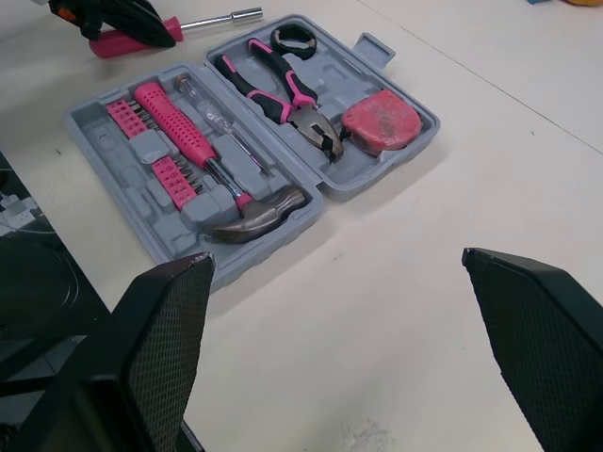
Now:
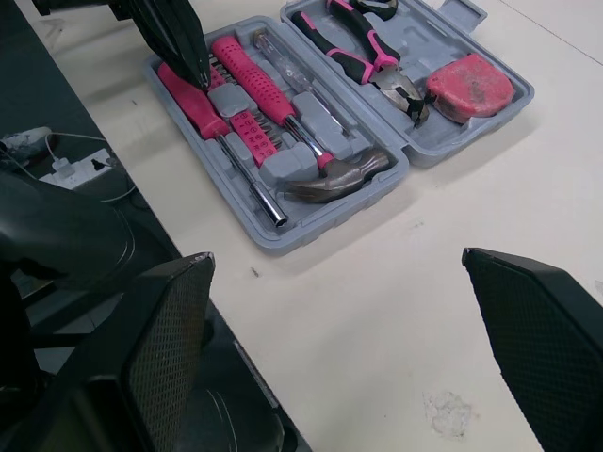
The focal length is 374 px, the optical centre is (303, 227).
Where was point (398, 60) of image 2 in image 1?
[314, 99]
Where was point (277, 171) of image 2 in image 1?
[196, 216]
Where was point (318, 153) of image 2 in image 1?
[237, 194]
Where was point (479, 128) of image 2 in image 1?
[389, 161]
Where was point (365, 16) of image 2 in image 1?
[284, 57]
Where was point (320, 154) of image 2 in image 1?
[239, 196]
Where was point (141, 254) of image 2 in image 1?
[85, 297]
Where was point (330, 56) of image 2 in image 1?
[250, 97]
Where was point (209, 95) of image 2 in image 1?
[131, 142]
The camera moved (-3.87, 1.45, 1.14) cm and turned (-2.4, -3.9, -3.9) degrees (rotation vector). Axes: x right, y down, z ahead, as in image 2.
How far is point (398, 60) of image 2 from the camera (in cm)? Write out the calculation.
Same point in image 1: (314, 99)
Lens distortion: small
Without the rotation = (314, 99) rotated by (2.4, 3.9, 3.9) degrees = (349, 82)
Disparity in x = 349 − 398 = -49 px
Pixels from centre = 349 − 303 = 46 px
Depth = (focal length × move right − pixels from centre × move ahead) / disparity = (374 × (-3.87) − 46 × 1.14) / (-49) = (-1447.38 − 52.44) / (-49) = -1499.82 / (-49) = 30.6 cm
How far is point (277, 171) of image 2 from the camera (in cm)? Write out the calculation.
Same point in image 1: (196, 216)
Lens distortion: small
Without the rotation = (196, 216) rotated by (2.4, 3.9, 3.9) degrees = (224, 194)
Disparity in x = 224 − 277 = -53 px
Pixels from centre = 224 − 303 = -79 px
Depth = (focal length × move right − pixels from centre × move ahead) / disparity = (374 × (-3.87) − (-79) × 1.14) / (-53) = (-1447.38 − (-90.06)) / (-53) = -1357.32 / (-53) = 25.6 cm
